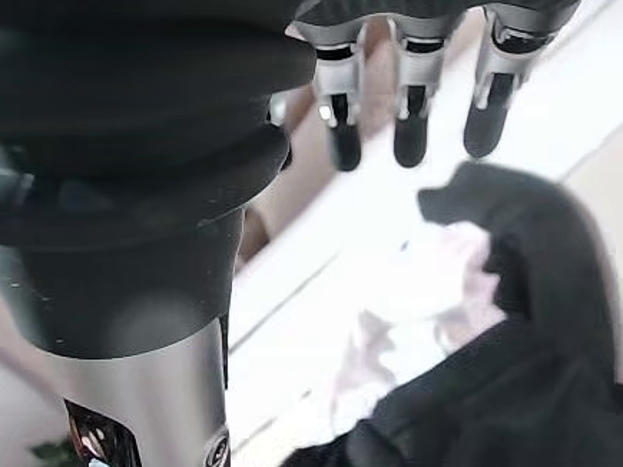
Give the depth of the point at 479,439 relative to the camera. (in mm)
173 millimeters
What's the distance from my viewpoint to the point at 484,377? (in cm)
19.3 centimeters
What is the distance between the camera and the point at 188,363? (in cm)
7.4 centimeters
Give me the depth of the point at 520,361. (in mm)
195 millimeters
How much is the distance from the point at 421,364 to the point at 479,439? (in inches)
4.3 inches
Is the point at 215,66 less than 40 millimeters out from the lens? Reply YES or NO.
NO
